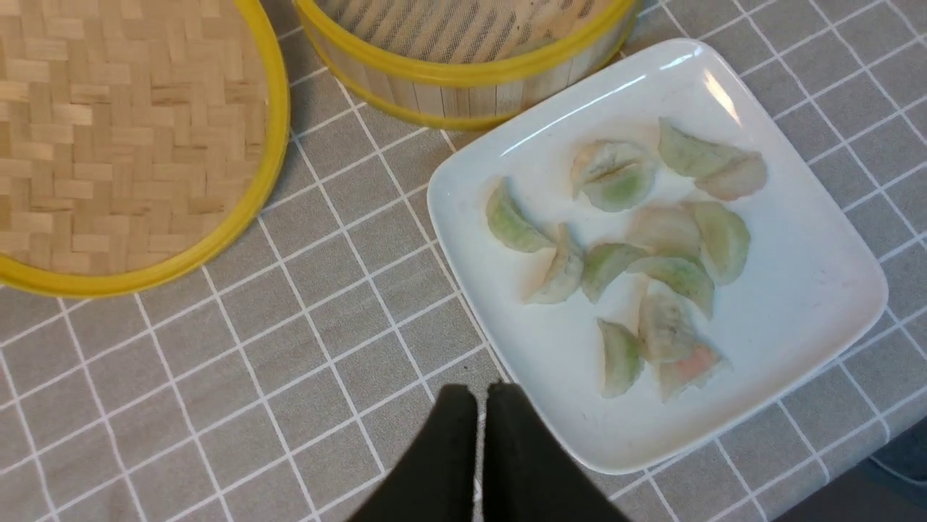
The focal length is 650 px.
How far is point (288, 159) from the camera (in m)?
0.464
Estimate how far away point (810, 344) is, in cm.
41.0
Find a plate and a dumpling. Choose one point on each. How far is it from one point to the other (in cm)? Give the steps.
Plate: pixel (806, 299), depth ≈ 41.8 cm
Dumpling: pixel (513, 230), depth ≈ 41.9 cm
Difference across the image ≈ 19.1 cm
Depth difference = 41.9 - 41.8 = 0.1 cm
Straight-line distance = sqrt(difference across the image^2 + depth difference^2) = sqrt(19.1^2 + 0.1^2) = 19.1 cm
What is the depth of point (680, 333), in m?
0.399
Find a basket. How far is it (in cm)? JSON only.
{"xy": [452, 44], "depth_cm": 45.2}
